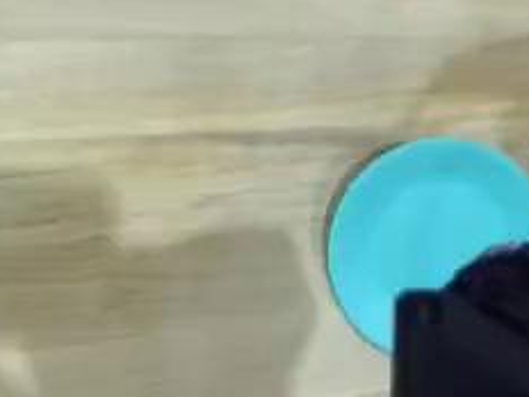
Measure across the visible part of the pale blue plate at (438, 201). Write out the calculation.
Actual span ≈ 12.1 cm
Edge pixels: (333, 292), (507, 159)
Span in the image = √((507 − 333)² + (292 − 159)²) = 219 px
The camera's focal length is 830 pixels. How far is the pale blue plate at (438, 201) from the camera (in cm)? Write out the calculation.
Distance = focal length × actual span / span in the image = 830 × 12.1 / 219 = 45.9 cm
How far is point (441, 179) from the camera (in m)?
0.442
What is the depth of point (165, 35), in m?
0.398
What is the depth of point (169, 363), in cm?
38.4
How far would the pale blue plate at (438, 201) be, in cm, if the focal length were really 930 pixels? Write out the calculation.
Distance = focal length × actual span / span in the image = 930 × 12.1 / 219 = 51.4 cm
